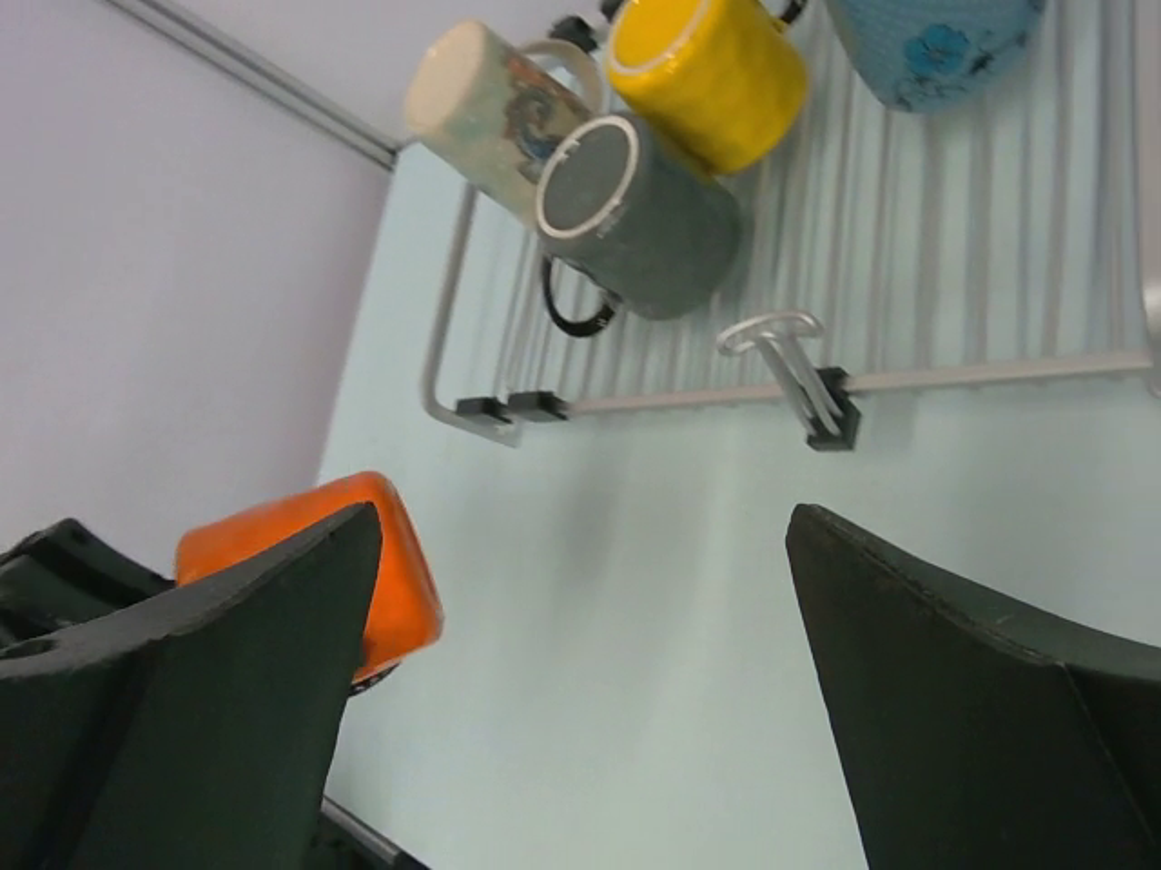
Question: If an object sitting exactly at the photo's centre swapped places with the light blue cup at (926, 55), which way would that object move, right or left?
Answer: right

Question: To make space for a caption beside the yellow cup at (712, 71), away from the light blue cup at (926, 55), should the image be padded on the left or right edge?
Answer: left

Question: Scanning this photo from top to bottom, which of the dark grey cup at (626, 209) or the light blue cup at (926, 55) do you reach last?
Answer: the dark grey cup

